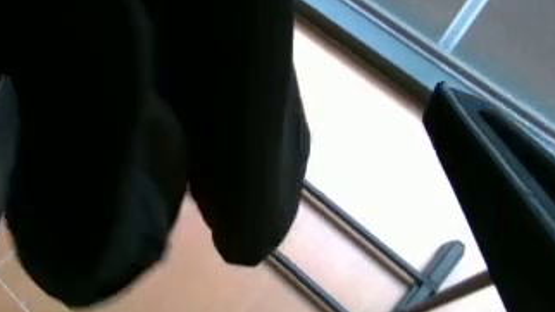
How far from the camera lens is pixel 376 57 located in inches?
54.48

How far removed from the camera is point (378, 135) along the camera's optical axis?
1.348 m

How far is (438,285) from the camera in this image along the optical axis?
47.06 inches

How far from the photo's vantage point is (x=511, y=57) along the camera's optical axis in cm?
126.7

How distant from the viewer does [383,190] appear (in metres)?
1.296

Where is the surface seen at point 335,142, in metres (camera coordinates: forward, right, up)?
(1.327, 0.128, 0.032)

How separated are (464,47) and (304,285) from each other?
638 millimetres

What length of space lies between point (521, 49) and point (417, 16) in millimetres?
232

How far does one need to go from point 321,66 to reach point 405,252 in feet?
1.563

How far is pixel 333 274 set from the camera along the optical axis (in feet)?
3.961

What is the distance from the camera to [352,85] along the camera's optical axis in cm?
139.4

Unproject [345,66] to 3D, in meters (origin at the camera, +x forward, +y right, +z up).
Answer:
(1.412, 0.162, 0.220)

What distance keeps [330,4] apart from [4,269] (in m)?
0.974

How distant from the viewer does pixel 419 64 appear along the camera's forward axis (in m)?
1.369

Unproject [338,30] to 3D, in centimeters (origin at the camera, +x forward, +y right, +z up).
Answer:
(139.8, 14.5, 30.7)

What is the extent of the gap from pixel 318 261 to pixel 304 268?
0.033 meters

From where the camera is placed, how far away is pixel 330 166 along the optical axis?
4.270 ft

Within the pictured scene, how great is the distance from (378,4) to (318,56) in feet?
0.611
